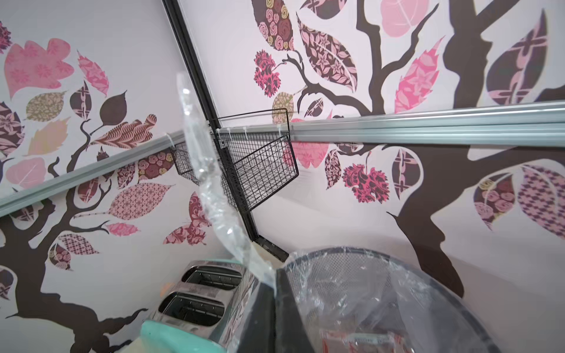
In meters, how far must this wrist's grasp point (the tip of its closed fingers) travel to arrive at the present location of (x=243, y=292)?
0.32

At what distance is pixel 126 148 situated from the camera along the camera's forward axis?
529 millimetres

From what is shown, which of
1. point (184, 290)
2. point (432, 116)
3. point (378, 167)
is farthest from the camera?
point (184, 290)

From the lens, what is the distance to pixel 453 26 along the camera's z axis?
204mm

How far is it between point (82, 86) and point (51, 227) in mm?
317

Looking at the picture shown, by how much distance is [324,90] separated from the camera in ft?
1.10

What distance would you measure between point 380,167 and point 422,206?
3.23 inches

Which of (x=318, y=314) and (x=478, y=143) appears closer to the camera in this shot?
(x=478, y=143)

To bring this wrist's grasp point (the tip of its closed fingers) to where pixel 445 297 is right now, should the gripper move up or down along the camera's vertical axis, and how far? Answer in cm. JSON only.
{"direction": "down", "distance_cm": 7.3}

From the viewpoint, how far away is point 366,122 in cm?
27.2

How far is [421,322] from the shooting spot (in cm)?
22.8

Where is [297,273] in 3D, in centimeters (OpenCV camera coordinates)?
(3.1, 13.8, 28.3)

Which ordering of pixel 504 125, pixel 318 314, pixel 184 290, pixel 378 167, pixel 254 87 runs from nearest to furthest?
pixel 504 125, pixel 318 314, pixel 378 167, pixel 184 290, pixel 254 87

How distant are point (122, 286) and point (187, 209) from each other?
0.836ft

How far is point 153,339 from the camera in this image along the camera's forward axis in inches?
13.62

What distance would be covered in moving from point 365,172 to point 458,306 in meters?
0.20

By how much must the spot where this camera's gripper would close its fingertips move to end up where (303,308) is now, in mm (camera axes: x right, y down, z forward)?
(39, 132, 184)

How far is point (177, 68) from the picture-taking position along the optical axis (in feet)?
1.90

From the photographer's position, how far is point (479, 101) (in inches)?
8.33

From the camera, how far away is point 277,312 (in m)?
0.07

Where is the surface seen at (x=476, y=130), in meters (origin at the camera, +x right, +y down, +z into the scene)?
(0.203, -0.037, 0.199)

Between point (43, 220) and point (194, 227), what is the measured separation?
1.151ft

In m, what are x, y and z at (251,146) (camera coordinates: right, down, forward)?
(-0.066, -0.060, 0.541)

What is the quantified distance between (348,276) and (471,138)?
214mm

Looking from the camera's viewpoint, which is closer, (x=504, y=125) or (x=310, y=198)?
(x=504, y=125)

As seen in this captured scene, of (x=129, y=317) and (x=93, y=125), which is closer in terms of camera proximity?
(x=93, y=125)

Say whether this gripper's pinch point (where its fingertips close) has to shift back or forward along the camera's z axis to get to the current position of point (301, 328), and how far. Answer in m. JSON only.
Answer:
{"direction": "back", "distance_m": 0.034}
